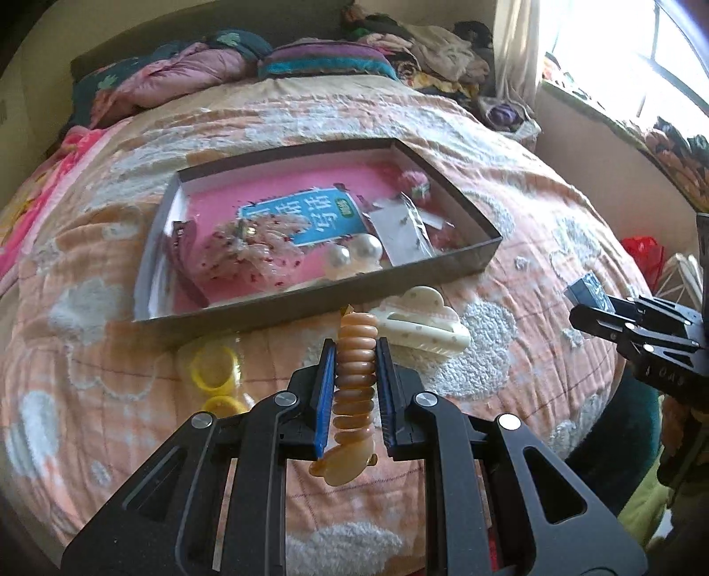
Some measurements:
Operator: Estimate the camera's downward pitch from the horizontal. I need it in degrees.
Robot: approximately 53°
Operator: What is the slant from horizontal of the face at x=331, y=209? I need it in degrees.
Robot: approximately 3°
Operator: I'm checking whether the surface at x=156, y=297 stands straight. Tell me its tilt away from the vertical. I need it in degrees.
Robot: approximately 13°
